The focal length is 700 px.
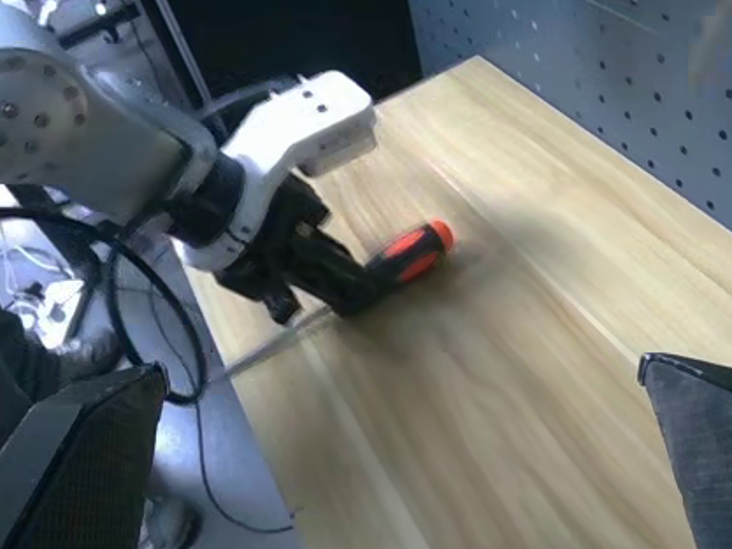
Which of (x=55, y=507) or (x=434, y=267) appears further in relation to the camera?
(x=434, y=267)

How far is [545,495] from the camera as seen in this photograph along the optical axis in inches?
12.38

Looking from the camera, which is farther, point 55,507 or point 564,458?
point 564,458

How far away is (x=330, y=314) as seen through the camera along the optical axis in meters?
0.43

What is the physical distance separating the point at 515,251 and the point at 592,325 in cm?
7.4

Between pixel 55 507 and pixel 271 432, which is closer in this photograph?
pixel 55 507

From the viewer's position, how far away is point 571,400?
0.35 metres

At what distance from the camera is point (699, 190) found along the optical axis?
1.336 ft

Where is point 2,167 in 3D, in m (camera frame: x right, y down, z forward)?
(-0.145, -0.043, 0.273)

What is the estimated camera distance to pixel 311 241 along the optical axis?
0.39 m

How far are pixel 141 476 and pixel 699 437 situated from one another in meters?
0.07

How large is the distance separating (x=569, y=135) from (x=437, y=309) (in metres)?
0.18

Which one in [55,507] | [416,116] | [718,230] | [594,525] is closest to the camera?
[55,507]

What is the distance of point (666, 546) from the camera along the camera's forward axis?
0.938 ft

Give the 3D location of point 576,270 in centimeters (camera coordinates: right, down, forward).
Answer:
(12.2, -0.2, 40.5)

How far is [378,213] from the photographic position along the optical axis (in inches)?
19.04

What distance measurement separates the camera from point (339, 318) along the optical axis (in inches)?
16.81

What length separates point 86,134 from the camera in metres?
0.29

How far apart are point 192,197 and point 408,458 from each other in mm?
169

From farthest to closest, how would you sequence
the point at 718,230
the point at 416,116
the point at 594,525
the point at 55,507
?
the point at 416,116 → the point at 718,230 → the point at 594,525 → the point at 55,507

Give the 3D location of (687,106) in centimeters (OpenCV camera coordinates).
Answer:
(17.5, -9.2, 38.7)

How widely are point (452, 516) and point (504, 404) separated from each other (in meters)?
0.07

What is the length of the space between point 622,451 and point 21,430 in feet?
0.98
